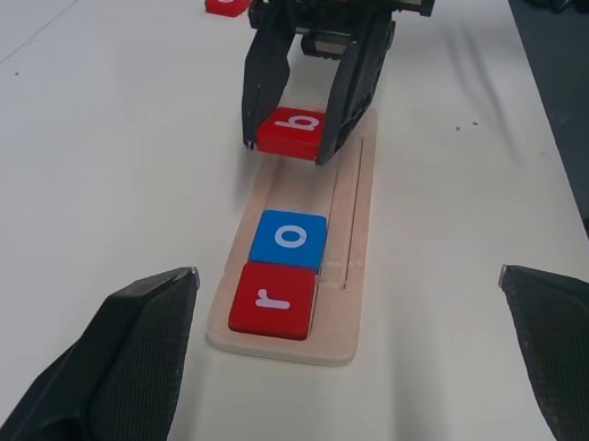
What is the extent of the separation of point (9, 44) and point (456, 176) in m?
0.346

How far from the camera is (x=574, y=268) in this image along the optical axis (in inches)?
7.71

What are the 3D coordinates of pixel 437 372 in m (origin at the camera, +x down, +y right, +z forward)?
(0.058, 0.054, 0.165)

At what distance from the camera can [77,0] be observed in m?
0.414

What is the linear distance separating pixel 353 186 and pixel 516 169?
93 millimetres

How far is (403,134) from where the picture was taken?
0.869ft

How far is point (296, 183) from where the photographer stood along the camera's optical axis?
0.766 feet

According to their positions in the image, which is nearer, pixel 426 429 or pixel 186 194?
pixel 426 429

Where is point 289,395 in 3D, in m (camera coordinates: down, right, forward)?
(0.064, -0.002, 0.161)

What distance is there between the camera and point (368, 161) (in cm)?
24.3

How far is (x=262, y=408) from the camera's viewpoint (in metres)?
0.158

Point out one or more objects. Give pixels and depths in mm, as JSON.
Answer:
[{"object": "tray", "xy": [337, 252], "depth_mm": 199}]

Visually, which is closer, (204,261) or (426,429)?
(426,429)

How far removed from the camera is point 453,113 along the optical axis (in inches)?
10.97

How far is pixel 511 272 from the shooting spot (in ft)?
0.318

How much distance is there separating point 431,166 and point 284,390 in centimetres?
14.7

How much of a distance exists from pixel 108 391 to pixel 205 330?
0.378ft

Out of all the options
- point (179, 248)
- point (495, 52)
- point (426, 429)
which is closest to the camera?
point (426, 429)
